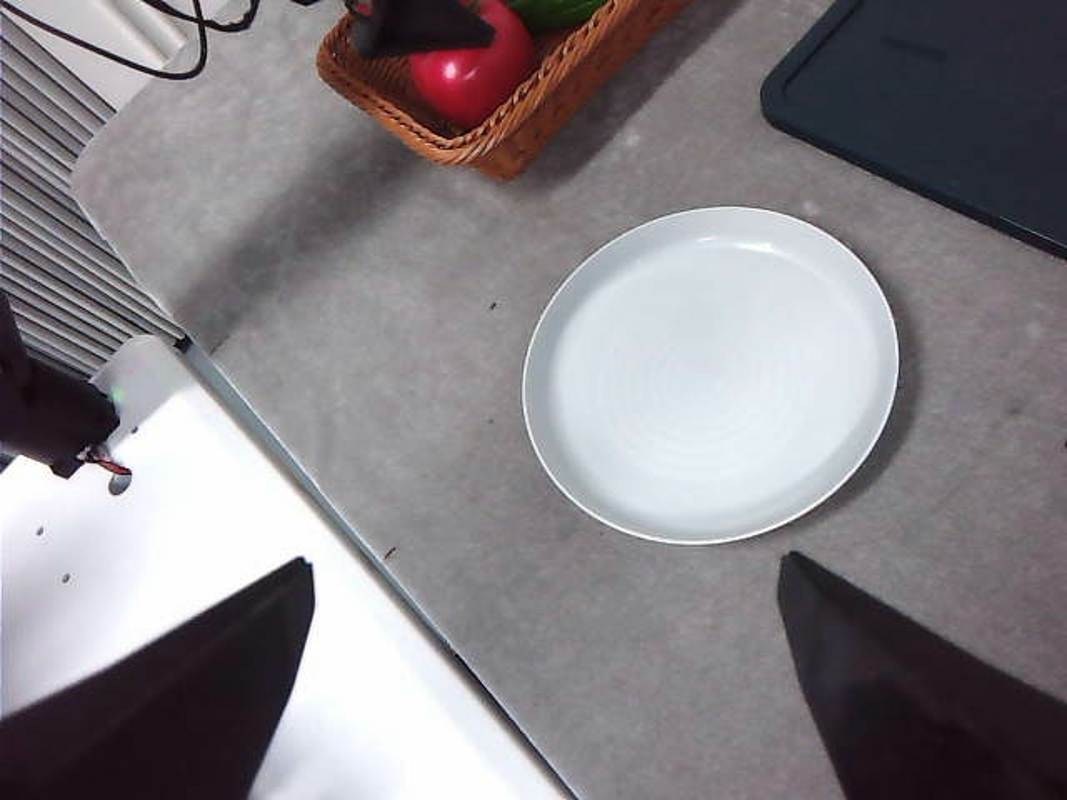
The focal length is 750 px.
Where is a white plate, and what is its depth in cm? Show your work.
Location: (712, 372)
Edges: (522, 375), (899, 375)
Size in the image = 899 - 522 = 377 px
Actual size ~ 18.7 cm
Distance from the camera = focal length * actual size / size in the image = 750 * 18.7 / 377 = 37.2 cm
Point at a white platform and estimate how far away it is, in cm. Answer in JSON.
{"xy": [142, 559], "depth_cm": 48.3}
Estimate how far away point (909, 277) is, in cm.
37.4
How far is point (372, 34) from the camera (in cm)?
40.2
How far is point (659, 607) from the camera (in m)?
0.35
